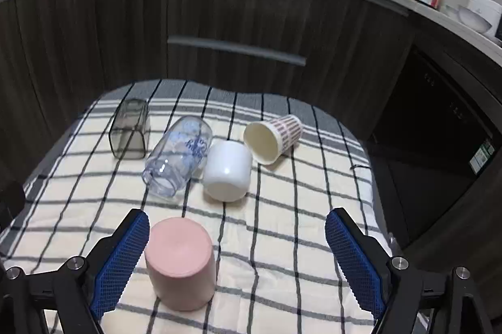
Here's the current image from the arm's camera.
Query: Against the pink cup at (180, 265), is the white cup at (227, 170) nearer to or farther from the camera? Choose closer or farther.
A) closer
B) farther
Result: B
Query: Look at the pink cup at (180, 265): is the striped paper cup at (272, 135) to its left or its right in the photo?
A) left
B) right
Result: B
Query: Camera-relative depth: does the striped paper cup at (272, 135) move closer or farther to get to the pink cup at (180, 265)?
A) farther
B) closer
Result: B
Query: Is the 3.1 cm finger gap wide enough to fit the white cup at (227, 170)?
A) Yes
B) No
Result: B
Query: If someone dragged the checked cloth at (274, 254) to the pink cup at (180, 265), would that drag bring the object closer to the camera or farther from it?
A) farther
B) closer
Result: B
